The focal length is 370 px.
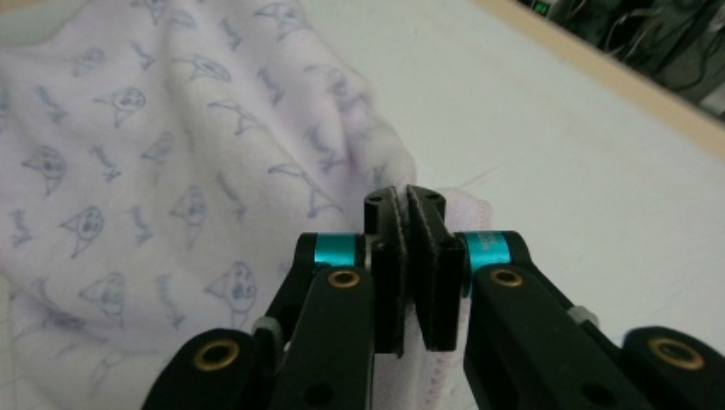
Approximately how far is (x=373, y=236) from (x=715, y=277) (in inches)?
10.17

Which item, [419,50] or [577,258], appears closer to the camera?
[577,258]

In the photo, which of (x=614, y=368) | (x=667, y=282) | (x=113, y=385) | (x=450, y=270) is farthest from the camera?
(x=667, y=282)

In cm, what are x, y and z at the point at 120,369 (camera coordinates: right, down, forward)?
(-11.7, 8.1, 17.9)

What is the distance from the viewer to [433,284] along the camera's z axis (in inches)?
3.13

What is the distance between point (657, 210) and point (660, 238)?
0.02 m

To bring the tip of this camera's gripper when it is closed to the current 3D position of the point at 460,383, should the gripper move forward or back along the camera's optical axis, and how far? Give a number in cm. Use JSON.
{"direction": "forward", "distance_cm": 8.1}

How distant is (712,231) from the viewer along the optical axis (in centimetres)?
24.7

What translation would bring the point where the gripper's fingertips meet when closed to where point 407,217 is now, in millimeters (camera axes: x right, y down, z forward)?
(5, -2, 2)

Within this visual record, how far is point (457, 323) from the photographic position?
82mm

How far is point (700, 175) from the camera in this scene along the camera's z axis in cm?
27.5

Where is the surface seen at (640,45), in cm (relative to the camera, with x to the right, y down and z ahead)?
(102.6, -58.8, 136.0)

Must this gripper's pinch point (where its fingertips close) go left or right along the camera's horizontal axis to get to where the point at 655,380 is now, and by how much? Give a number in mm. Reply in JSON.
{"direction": "right", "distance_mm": 31}

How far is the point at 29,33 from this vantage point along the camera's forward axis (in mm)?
386

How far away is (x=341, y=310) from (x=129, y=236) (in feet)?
0.62

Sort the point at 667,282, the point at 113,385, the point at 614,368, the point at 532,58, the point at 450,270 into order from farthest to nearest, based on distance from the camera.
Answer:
1. the point at 532,58
2. the point at 667,282
3. the point at 113,385
4. the point at 450,270
5. the point at 614,368

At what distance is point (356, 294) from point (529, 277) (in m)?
0.03

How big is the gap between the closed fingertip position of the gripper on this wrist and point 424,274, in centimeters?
3.0

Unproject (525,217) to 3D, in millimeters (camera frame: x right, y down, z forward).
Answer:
(111, 9, 251)

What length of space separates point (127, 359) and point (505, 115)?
0.31m

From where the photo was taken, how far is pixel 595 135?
30.0 centimetres

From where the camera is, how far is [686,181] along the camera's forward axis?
272mm

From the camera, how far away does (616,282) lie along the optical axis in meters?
0.23

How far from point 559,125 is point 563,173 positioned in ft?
0.18

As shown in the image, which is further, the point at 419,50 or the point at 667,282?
the point at 419,50

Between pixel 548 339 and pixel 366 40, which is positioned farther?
pixel 366 40

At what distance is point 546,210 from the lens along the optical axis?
0.834ft
